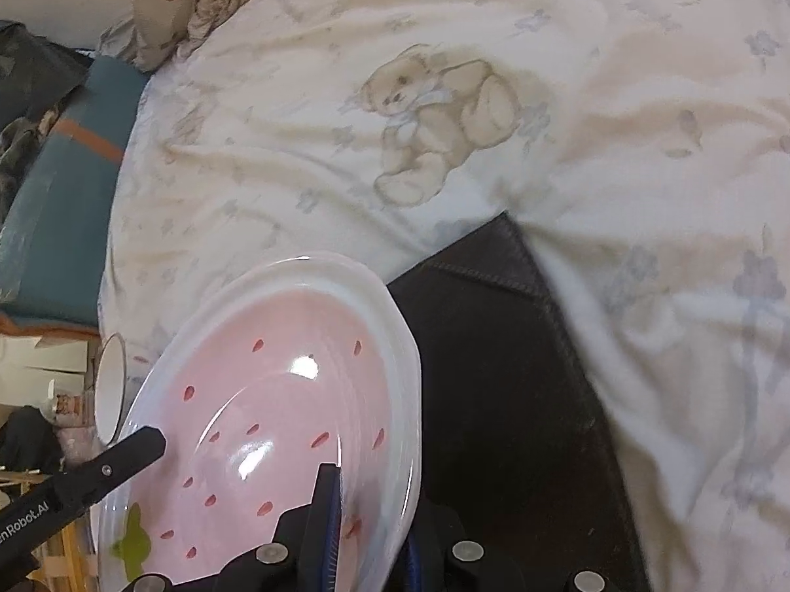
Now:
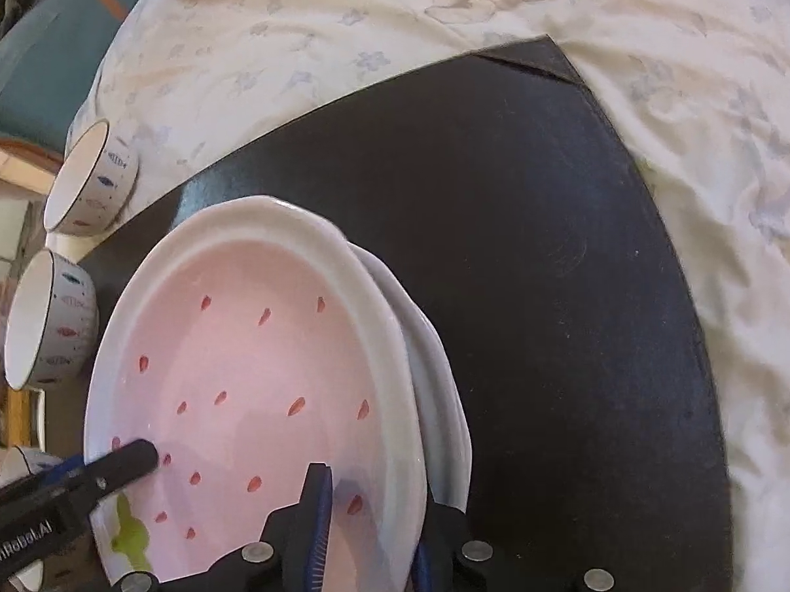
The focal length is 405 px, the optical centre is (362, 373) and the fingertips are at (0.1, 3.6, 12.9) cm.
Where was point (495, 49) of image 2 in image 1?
[449, 252]
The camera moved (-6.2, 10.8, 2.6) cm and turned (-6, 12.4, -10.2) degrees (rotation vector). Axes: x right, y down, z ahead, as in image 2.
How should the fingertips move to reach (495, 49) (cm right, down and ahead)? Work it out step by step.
In image 1: (449, 252)
Lens distortion: too large to triangulate
Depth by eye ≈ 16.4 cm
Right of the camera ≈ 7.5 cm
Down from the camera ≈ -18.3 cm
Offset = (right, down, depth) - fingertips = (7.5, -18.3, 16.4) - (0.1, 3.6, 12.9) = (7.4, -21.9, 3.5) cm
Between the fingers? no
